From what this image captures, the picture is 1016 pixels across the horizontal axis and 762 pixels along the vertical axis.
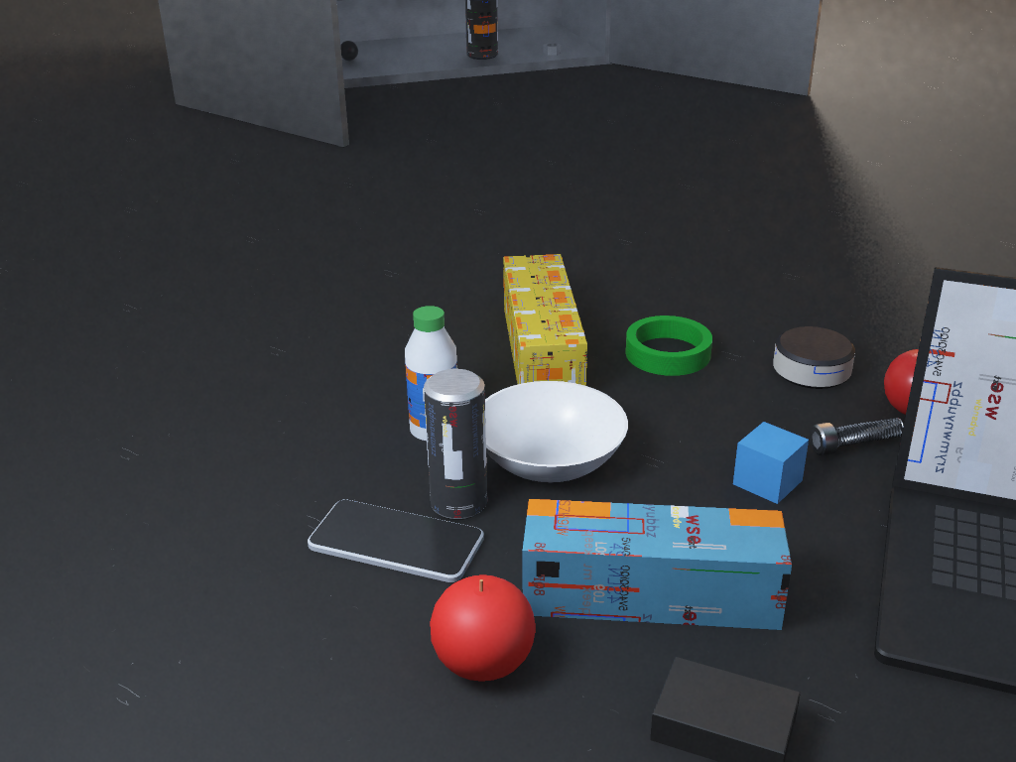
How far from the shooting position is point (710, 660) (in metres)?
0.86

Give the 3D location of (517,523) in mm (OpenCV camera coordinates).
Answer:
(9, 130, 1008)

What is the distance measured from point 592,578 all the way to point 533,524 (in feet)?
0.21

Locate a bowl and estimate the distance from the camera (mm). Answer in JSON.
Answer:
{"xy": [553, 430], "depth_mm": 1125}

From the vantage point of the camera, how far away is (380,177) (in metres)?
1.76

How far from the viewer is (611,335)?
1.31m

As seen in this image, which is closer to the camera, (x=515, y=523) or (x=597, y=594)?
(x=597, y=594)

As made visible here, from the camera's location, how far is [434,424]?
96.2cm

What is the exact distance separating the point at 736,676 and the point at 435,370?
1.397ft

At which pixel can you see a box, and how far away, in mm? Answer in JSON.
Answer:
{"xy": [656, 564], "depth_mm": 864}

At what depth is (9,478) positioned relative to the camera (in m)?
1.07

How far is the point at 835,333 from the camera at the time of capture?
48.55 inches

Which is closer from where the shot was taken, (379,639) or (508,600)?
(508,600)

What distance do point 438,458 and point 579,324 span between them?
0.28m

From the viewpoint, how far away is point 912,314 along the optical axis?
4.415ft

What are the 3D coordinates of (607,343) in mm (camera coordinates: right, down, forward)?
(116, -43, 1291)

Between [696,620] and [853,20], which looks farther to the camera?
[853,20]

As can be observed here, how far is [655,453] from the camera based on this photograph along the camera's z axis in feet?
3.61

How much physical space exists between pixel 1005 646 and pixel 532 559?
1.217ft
